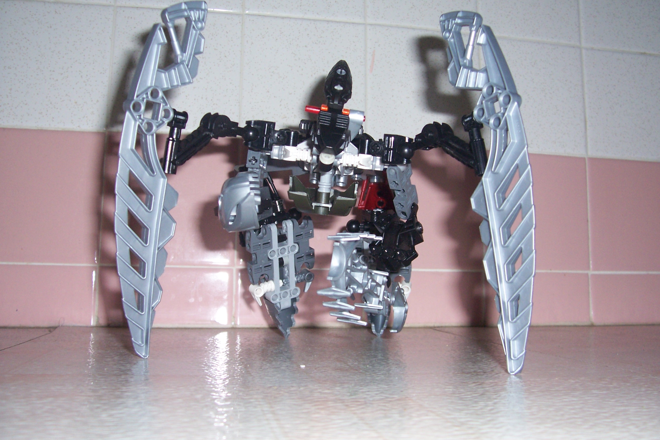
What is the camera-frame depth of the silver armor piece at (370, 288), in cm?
43.8
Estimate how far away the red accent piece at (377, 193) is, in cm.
46.2
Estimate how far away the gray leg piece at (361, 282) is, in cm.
43.8
